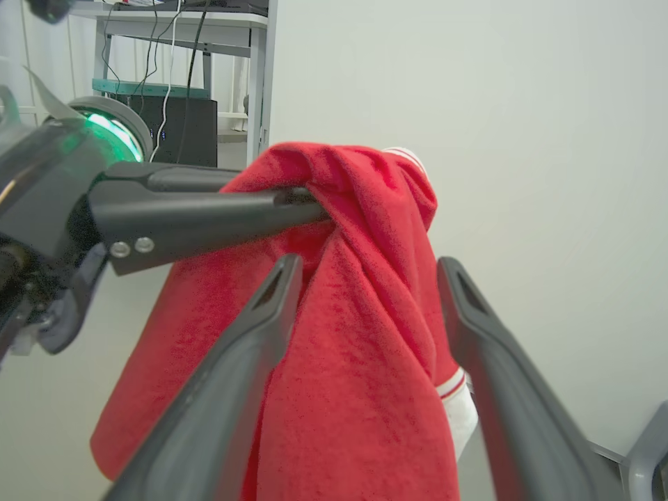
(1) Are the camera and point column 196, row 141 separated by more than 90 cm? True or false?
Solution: True.
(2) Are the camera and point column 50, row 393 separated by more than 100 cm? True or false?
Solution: False.
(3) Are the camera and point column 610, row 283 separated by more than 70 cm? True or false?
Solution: False.
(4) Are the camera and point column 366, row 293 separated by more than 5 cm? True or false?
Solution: True.
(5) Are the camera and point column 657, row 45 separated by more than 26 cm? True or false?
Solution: True.
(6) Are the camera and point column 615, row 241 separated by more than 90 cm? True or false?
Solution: False.
